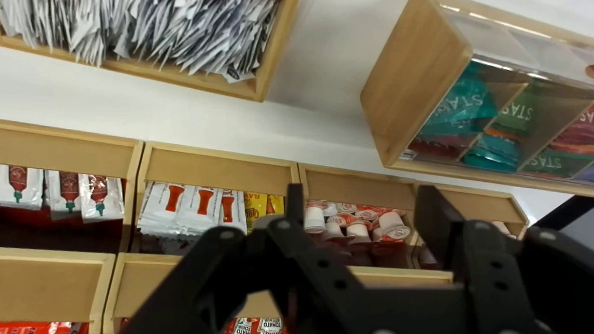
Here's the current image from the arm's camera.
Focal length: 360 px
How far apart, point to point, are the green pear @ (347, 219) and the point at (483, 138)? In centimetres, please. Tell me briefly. I can't spot any green pear.
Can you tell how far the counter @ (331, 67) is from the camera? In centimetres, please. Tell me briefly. The depth at the counter @ (331, 67) is 32.3 cm.
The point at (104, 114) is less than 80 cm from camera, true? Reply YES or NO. YES
